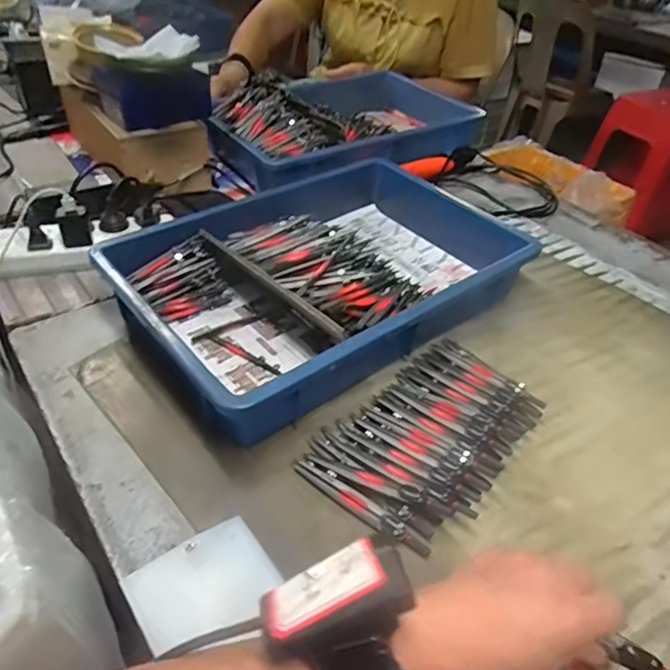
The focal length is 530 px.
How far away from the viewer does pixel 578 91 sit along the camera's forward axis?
2151mm

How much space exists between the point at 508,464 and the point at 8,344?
0.520 metres

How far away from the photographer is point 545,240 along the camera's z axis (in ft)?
2.518

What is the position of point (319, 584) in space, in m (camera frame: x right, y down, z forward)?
(-0.007, 0.114, 0.243)

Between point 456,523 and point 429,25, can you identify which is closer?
point 456,523

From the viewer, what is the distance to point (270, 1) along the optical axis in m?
1.136

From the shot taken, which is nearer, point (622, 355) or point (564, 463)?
point (564, 463)

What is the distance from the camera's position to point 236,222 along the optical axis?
2.151 feet

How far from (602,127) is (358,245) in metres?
1.716

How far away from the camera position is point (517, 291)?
0.674 meters

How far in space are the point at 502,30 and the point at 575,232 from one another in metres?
0.913

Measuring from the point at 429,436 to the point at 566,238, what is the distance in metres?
0.462

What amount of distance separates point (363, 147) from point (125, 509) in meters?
0.628

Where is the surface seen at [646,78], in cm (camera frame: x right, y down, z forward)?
(134.8, -110.9, 229.8)

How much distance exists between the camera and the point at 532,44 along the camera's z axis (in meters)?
2.096

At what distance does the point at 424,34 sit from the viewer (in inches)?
44.46

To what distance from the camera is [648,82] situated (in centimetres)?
230.8

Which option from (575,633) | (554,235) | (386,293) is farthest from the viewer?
(554,235)

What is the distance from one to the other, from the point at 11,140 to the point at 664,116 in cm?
189.8

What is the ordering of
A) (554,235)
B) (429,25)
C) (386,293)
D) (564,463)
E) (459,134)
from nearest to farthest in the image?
(564,463)
(386,293)
(554,235)
(459,134)
(429,25)

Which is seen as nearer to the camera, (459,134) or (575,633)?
(575,633)

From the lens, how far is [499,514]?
43.7 centimetres

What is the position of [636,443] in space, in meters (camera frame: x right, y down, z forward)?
(0.283, 0.102, 0.499)
